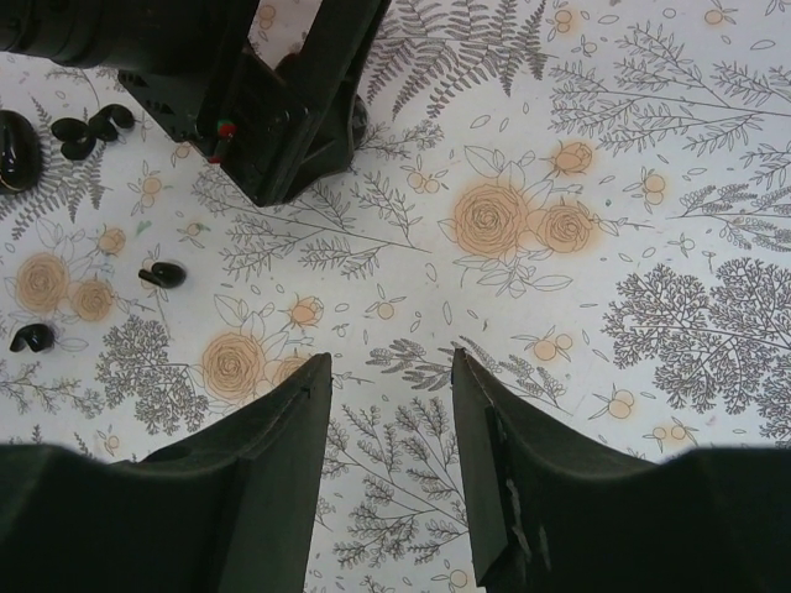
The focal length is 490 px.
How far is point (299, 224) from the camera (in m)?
0.289
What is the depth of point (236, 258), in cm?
29.4
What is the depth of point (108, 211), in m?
0.312
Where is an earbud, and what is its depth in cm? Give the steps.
Location: (37, 336)
Edge pixels: (14, 338), (54, 338)
Apparent size = 54 - 14 = 40 px
Actual size ≈ 2.4 cm
Depth = focal length × actual size / apparent size = 490 × 2.4 / 40 = 29.4 cm
